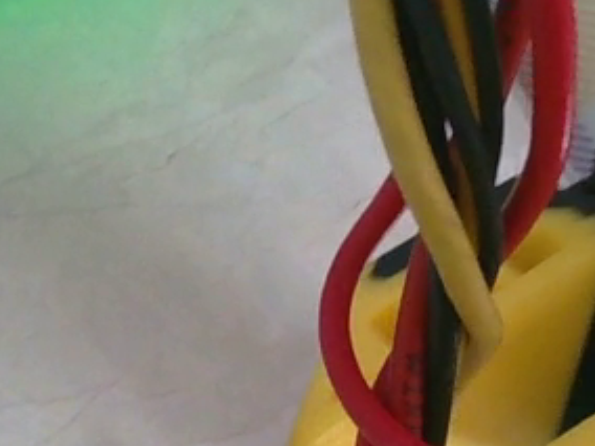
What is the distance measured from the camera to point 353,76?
52.7 cm

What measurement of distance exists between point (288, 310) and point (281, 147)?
0.10 metres

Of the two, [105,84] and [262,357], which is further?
[105,84]

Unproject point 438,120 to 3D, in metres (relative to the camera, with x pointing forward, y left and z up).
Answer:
(0.065, -0.011, 0.008)

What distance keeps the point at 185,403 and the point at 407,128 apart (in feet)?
1.04

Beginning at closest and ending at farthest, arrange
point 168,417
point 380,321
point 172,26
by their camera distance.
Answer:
point 380,321 → point 168,417 → point 172,26

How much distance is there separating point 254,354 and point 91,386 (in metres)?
0.08

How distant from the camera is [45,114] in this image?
39.5 cm

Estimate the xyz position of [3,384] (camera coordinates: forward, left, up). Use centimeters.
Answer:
(32.7, 11.4, -6.3)

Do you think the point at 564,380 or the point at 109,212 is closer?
the point at 564,380

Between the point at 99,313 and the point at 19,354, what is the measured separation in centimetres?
3.9

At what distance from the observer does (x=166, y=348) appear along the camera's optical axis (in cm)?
37.1

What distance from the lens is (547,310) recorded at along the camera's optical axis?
12.4 centimetres

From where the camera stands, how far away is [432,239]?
6.6 centimetres

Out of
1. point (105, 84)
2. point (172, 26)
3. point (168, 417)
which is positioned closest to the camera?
point (168, 417)

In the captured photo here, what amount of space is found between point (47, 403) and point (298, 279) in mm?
146

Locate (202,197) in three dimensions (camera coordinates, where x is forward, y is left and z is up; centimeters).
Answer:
(42.1, 4.6, 1.2)

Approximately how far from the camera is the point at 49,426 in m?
0.33

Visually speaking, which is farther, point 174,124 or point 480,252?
point 174,124

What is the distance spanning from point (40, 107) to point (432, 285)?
0.35 meters

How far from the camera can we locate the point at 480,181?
0.07 m

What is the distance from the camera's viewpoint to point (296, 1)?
0.53 m

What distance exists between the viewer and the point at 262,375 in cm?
39.1
